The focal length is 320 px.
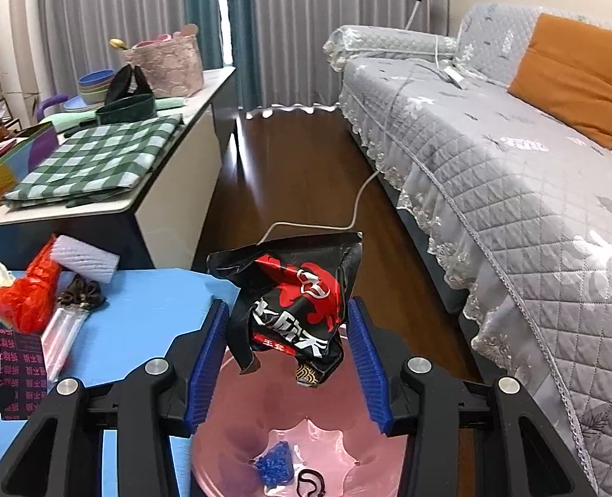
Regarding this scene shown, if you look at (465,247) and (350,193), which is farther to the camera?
(350,193)

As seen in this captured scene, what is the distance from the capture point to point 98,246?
0.354 m

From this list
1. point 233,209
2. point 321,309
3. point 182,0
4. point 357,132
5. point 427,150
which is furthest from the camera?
point 182,0

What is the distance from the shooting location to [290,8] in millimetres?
1571

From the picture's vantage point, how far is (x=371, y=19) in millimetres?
1658

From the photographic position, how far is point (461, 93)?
797 millimetres

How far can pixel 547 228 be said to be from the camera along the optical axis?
1.054 ft

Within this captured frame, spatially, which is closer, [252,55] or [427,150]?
[427,150]

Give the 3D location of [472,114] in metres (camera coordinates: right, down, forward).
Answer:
(0.391, -0.301, 0.604)

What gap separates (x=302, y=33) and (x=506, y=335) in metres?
2.022

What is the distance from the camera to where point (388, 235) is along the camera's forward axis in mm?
932

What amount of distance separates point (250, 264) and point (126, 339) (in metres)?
0.265

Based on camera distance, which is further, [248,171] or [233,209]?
[248,171]

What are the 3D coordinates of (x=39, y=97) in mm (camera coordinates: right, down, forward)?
(-1670, -932, 1262)

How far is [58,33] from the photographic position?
1313 millimetres

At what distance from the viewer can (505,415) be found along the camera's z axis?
5.5cm

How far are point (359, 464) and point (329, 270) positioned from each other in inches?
19.19

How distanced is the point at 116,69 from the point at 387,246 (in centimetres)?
212.4

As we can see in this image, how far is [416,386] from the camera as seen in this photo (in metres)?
0.072

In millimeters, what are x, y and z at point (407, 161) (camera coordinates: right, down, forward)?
(269, -225, 774)

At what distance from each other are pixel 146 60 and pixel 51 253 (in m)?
0.646

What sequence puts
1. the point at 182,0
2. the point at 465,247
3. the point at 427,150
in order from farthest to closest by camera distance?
the point at 182,0, the point at 427,150, the point at 465,247

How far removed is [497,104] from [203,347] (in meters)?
0.978
